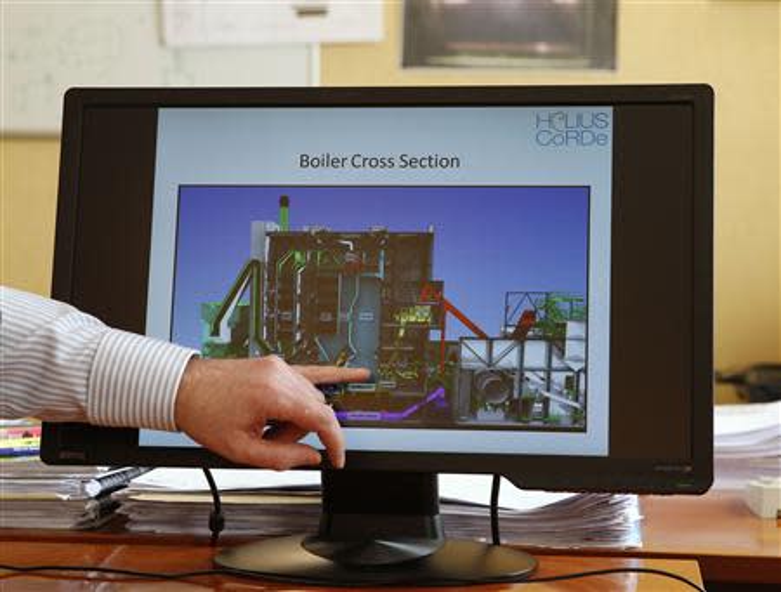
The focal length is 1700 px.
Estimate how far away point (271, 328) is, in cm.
132.5
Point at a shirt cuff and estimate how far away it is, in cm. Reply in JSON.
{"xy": [136, 381], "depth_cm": 124.0}
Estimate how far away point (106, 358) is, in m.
1.24
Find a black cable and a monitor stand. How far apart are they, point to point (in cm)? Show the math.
Black cable: pixel (216, 509), depth: about 142.1 cm
Monitor stand: pixel (379, 540), depth: about 133.3 cm
Difference in the image plane: about 13.8 cm
Depth difference = 142.1 - 133.3 = 8.8 cm
Straight-line distance = sqrt(difference in the image plane^2 + depth difference^2) = sqrt(13.8^2 + 8.8^2) = 16.4 cm
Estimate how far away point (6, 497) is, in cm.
145.3
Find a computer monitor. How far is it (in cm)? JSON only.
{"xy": [412, 283], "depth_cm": 131.5}
